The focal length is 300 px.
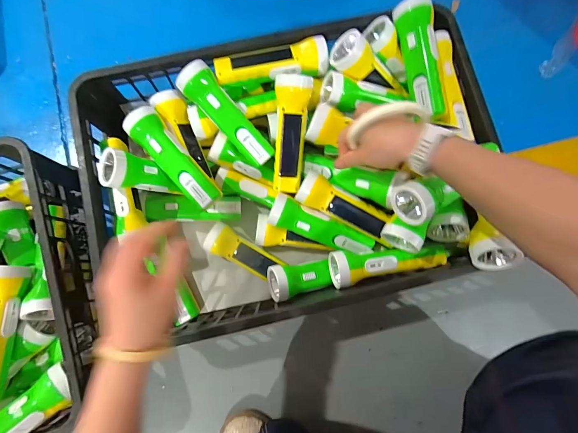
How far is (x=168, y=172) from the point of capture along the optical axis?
1.421ft

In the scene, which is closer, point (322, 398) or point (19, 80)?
point (322, 398)

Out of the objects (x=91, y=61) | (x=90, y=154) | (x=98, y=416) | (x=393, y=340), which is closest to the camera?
(x=98, y=416)

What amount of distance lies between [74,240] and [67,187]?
0.297 feet

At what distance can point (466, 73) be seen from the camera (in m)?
0.466

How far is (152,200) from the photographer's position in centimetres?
47.8

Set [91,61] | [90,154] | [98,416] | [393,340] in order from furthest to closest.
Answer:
[91,61]
[393,340]
[90,154]
[98,416]

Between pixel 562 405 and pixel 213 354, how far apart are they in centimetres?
44.3

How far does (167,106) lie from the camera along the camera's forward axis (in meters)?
0.455

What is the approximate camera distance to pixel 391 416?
19.54 inches

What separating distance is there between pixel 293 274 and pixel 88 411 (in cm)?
28.1

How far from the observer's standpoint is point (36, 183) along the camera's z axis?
0.406m

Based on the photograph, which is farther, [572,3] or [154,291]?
[572,3]

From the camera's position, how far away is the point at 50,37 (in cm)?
58.0

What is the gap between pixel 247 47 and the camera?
450 millimetres

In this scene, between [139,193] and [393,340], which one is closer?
[139,193]

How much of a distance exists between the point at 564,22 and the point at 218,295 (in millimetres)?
859

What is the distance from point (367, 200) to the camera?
455mm

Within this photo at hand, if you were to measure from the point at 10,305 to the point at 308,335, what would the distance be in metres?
0.428

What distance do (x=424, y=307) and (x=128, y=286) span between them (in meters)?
0.479

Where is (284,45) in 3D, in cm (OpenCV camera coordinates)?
(-0.8, -25.9, 45.8)

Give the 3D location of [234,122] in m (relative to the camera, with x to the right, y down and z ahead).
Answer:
(-0.080, -0.139, 0.443)

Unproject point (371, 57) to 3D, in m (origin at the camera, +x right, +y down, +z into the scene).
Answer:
(0.117, -0.228, 0.438)
